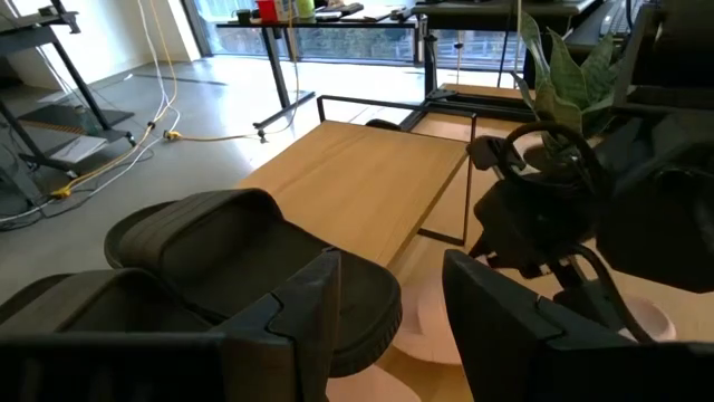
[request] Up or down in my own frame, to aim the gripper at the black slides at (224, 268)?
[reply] down
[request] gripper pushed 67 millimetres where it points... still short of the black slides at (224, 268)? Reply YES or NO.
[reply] YES
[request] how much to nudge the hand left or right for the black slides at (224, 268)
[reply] 0.100 metres left
